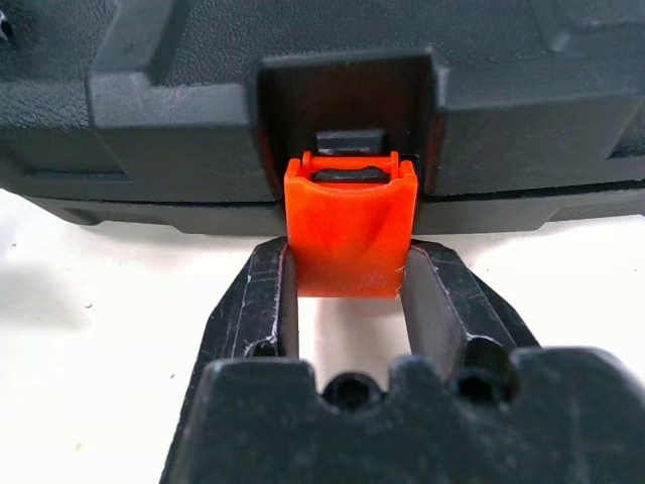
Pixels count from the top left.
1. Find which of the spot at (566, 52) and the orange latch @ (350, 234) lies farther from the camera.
the orange latch @ (350, 234)
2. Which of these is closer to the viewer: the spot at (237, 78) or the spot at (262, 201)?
the spot at (237, 78)
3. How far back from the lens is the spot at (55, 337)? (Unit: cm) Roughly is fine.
12 centimetres
